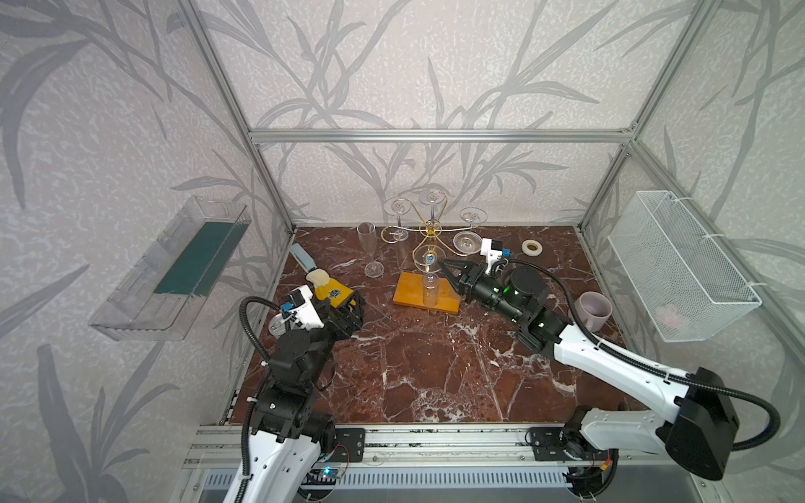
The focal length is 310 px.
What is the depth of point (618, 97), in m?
0.901
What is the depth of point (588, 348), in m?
0.510
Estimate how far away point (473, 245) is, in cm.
73.4
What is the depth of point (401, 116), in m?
0.944
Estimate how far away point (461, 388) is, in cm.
84.1
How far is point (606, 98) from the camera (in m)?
0.904
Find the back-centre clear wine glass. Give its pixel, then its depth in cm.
(429, 197), 83.0 cm
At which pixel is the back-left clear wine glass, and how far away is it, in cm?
(396, 208), 79.6 cm
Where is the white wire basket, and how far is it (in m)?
(692, 285), 0.636 m
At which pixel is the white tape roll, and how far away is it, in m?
(530, 247), 1.162 m
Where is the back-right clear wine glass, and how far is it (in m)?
(473, 216), 0.800 m
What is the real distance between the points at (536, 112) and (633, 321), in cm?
73.3
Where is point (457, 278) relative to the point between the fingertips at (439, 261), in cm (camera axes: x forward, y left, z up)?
-4.8, -3.6, -3.4
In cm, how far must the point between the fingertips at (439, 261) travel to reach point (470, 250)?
8.8
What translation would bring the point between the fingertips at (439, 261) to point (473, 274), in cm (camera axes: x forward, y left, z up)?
-7.5, -6.5, -2.3
